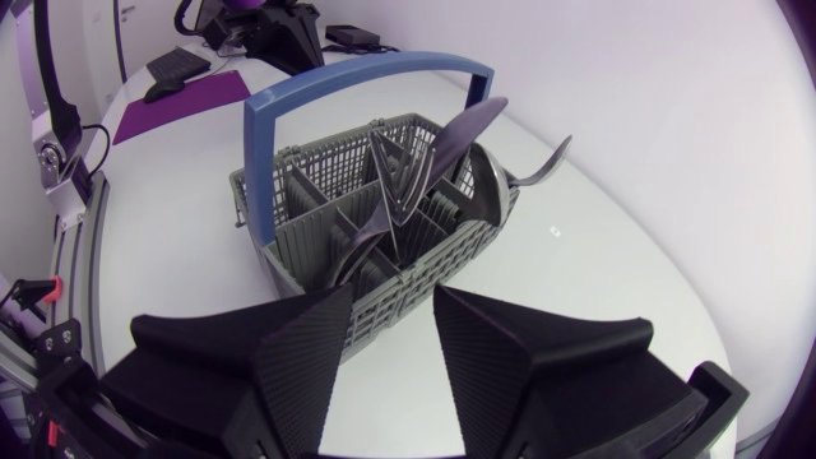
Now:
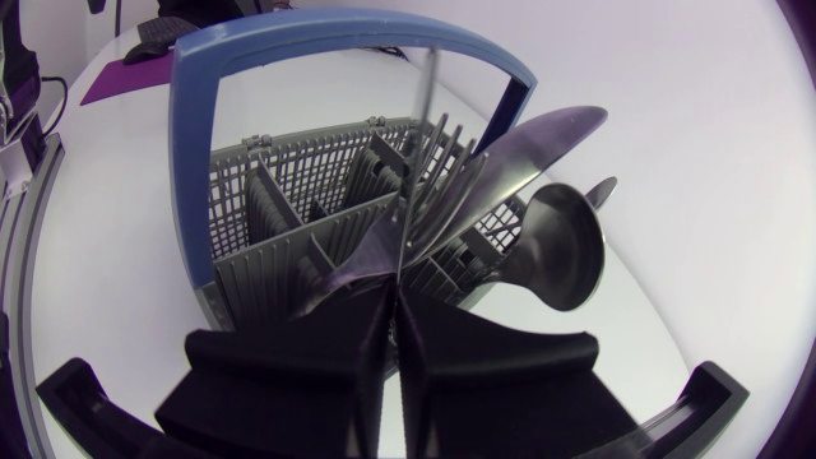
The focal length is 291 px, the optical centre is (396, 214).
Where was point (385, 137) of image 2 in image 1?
[387, 133]
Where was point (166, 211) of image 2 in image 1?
[215, 218]
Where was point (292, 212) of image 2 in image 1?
[323, 196]
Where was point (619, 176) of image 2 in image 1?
[614, 137]
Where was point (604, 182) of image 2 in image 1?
[566, 140]
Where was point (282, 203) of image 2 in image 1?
[314, 191]
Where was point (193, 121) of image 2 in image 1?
[264, 141]
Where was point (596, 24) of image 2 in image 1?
out of view
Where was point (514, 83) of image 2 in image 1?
[476, 77]
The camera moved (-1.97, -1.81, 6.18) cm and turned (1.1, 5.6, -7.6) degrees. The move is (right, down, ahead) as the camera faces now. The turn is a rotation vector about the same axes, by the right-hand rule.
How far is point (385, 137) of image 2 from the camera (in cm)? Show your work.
Match in image 1: (387, 133)
Lens distortion: small
With the camera's turn undone = (387, 133) rotated by (-1.1, -5.6, 7.6) degrees = (369, 136)
Shift in x = 369 − 385 = -16 px
Pixels from centre = 369 − 396 = -27 px
Depth = (focal length × move right − pixels from centre × move ahead) ÷ shift = (291 × (-1.97) − (-27) × 6.18) ÷ (-16) = (-573.27 − (-166.86)) ÷ (-16) = -406.41 ÷ (-16) = 25.4 cm
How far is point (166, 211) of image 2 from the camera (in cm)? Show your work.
Match in image 1: (215, 218)
Lens distortion: too large to triangulate
Estimated depth ≈ 22.7 cm
